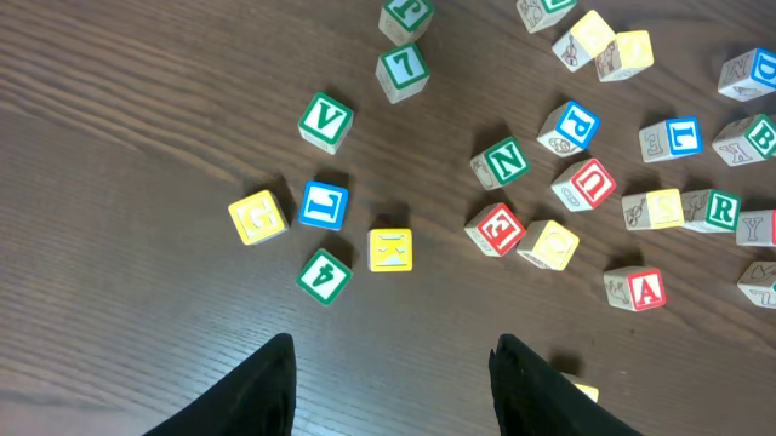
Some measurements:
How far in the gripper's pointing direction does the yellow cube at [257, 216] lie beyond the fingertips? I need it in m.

The yellow cube at [257, 216] is 0.175 m ahead.

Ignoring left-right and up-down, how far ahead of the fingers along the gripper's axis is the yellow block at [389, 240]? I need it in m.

I'd say 0.177 m.

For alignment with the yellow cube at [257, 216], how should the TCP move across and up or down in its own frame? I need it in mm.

The gripper should go 92 mm left and 46 mm down.

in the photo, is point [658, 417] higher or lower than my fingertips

Point [658, 417] is lower in the photo.

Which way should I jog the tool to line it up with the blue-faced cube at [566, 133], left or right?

The answer is right.

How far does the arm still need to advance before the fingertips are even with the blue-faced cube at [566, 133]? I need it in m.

0.234 m along the approach axis.

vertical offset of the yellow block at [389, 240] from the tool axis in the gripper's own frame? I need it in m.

Shift 0.067 m down.

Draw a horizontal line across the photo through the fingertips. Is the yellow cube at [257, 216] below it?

No.

